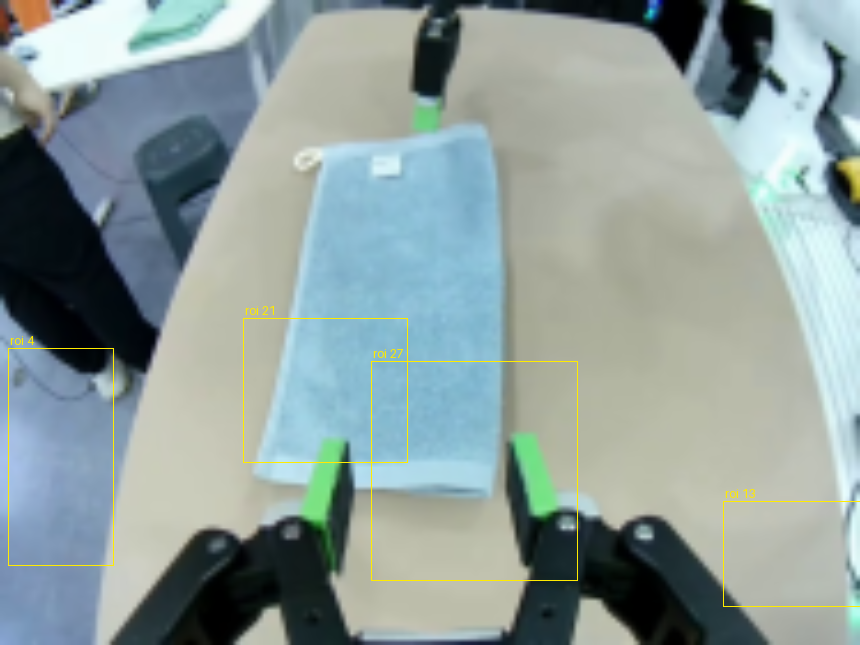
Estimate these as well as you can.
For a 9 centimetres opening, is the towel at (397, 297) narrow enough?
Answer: nope
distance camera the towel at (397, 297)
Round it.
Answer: 40 centimetres
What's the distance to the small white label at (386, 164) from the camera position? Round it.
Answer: 48 centimetres
